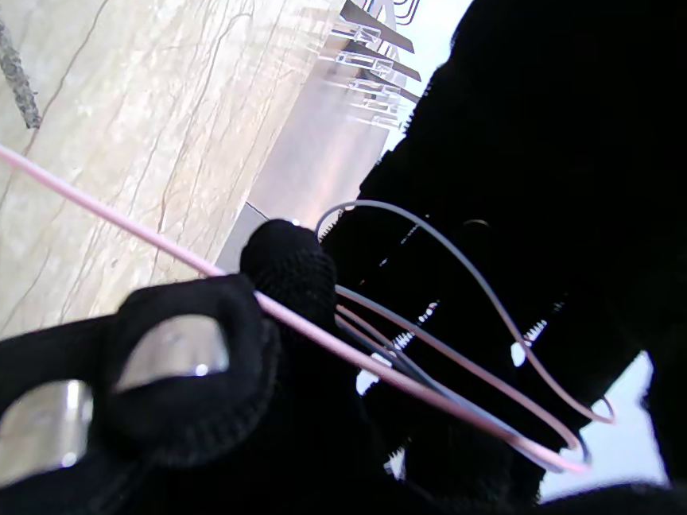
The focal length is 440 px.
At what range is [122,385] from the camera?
0.048 meters

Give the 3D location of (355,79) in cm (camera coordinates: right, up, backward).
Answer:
(1.9, 29.9, -72.4)

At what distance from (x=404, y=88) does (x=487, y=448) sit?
70.5cm

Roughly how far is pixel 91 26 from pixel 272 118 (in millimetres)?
324

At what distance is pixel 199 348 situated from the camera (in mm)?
50

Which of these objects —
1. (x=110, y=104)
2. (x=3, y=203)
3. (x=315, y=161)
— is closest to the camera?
(x=3, y=203)

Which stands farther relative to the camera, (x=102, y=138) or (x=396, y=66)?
(x=396, y=66)

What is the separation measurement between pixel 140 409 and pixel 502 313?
0.319ft

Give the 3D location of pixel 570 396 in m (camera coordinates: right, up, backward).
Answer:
(0.058, -0.036, -0.115)

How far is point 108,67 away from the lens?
0.203 metres

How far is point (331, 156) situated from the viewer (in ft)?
2.010

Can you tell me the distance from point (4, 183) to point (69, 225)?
5.0 cm

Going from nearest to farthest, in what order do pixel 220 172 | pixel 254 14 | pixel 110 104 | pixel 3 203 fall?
pixel 3 203, pixel 110 104, pixel 254 14, pixel 220 172

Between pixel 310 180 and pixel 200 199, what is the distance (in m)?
0.229

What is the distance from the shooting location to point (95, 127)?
210 mm

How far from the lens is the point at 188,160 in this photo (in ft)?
1.059

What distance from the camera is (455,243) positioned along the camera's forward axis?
12.2 centimetres

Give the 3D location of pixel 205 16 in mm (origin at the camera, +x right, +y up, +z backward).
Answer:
(-90, 157, -276)

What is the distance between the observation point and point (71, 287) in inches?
9.28

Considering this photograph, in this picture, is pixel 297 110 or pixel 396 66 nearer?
pixel 297 110

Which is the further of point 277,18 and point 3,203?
point 277,18

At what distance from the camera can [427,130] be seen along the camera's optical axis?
0.125 meters

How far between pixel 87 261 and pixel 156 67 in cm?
11.9
